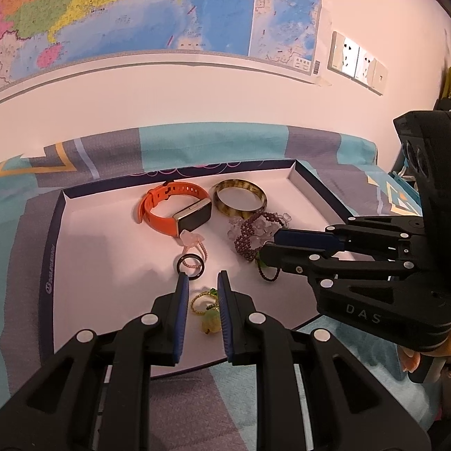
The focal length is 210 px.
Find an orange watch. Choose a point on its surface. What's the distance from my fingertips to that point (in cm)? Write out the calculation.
Where the fingertips would meet: pixel (201, 279), depth: about 13.1 cm
Orange watch: pixel (195, 215), depth: about 19.0 cm
Ahead = object depth - fingertip depth = 19.0 - 13.1 = 5.9 cm
Right of the fingertips: about -0.6 cm
Down from the fingertips: about -4.2 cm
Straight-line distance = sqrt(ahead^2 + right^2 + down^2) = sqrt(5.9^2 + (-0.6)^2 + (-4.2)^2) = 7.3 cm
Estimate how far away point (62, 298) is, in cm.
13.4
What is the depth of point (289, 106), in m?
0.32
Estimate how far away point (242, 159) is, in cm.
33.8
